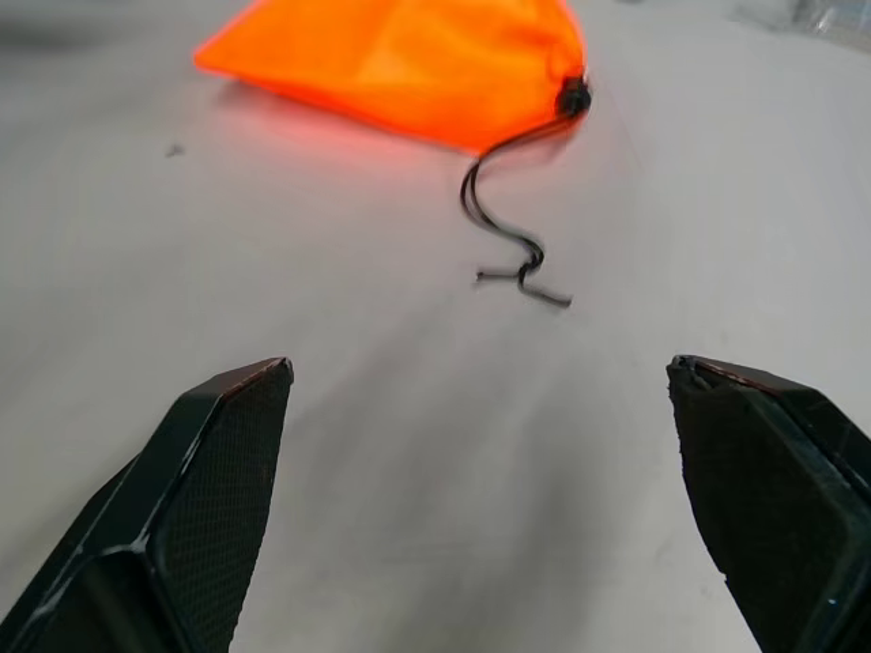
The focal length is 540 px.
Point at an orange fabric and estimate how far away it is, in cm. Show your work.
Pixel: (460, 74)
Opposite edges: (236, 76), (565, 76)
Size in pixels = 565 - 236 = 329 px
Actual size ~ 16.5 cm
Distance = focal length * actual size / size in pixels = 540 * 16.5 / 329 = 27.1 cm
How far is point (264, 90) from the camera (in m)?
0.285
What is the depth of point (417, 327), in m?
0.205
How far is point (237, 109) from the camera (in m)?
0.273
